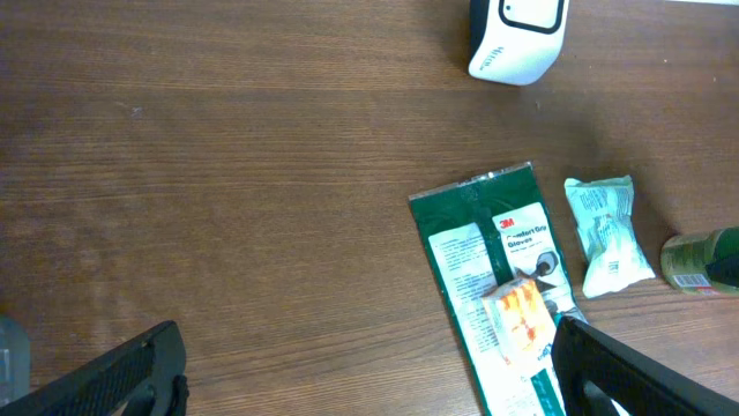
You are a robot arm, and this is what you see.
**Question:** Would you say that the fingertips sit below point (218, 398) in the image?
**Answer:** no

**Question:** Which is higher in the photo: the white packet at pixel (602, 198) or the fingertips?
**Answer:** the white packet at pixel (602, 198)

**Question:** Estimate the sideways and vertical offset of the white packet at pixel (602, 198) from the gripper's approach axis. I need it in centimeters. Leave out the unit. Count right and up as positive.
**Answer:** 23.8, -8.6

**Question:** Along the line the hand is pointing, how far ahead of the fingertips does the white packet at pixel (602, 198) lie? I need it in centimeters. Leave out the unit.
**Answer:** 27.9

